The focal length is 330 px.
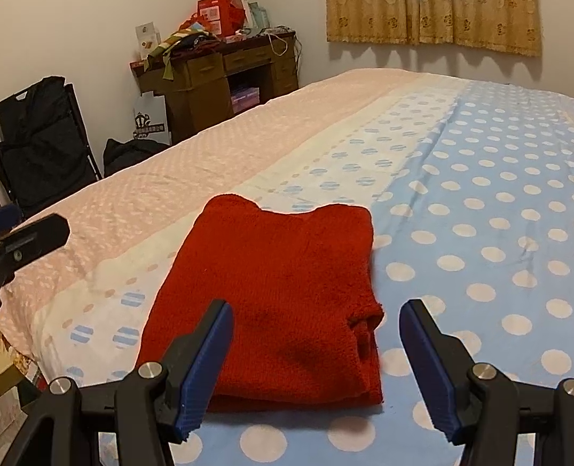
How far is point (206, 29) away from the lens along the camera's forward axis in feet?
6.47

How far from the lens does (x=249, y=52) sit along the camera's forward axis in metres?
1.96

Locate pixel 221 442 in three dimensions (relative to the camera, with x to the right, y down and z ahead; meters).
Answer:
(-0.048, 0.145, 0.191)

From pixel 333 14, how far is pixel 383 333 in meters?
2.39

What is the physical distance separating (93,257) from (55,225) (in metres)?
0.29

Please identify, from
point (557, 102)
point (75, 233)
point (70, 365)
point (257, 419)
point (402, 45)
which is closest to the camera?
point (257, 419)

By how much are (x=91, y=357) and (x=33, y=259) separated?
180 mm

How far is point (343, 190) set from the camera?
19.04 inches

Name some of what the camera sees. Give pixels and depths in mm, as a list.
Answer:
- small red knit garment [278, 306]: 230 mm
- polka-dot bed sheet [498, 226]: 355 mm

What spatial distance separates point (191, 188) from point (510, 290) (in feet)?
1.60

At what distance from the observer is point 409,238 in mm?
367

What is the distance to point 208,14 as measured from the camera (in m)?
1.97

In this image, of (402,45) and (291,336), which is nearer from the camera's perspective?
(291,336)

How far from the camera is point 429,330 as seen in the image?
0.291 feet

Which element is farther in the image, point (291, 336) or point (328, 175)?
point (328, 175)

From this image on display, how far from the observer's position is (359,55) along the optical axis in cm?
211.0

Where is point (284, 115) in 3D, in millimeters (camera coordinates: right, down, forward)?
(-8, -294, 788)

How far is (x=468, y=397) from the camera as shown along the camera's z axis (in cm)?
6.4
